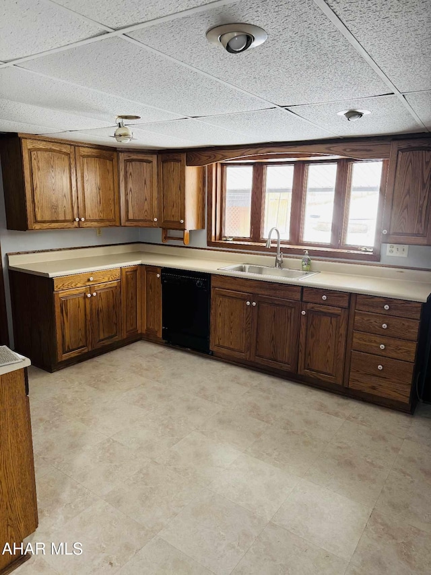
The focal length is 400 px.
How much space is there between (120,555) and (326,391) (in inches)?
83.6

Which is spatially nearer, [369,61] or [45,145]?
[369,61]

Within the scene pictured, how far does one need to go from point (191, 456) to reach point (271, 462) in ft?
1.62

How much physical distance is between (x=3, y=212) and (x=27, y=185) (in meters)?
0.42

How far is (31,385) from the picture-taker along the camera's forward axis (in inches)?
133

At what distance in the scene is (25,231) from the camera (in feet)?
12.6

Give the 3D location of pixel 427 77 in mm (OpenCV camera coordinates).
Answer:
(894, -887, 1688)

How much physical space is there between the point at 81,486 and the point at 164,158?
10.8ft

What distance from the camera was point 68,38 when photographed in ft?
4.55

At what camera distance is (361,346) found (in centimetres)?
314

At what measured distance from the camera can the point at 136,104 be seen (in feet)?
7.55

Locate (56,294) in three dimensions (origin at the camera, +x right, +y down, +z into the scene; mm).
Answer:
(-1393, 59, 3498)

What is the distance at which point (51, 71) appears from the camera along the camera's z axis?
5.74 feet

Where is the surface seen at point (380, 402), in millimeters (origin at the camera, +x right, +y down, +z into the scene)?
(1300, 900, 3145)

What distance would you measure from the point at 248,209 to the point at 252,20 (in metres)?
3.10

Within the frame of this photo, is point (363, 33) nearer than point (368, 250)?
Yes

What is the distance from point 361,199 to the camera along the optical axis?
3621mm

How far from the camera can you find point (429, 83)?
1.77 meters

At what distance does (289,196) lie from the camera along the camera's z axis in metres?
4.02

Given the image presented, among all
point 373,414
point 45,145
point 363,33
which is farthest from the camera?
point 45,145

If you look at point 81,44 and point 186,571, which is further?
point 186,571

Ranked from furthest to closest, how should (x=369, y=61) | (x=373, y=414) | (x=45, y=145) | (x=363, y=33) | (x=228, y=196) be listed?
(x=228, y=196) → (x=45, y=145) → (x=373, y=414) → (x=369, y=61) → (x=363, y=33)

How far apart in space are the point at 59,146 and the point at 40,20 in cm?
265
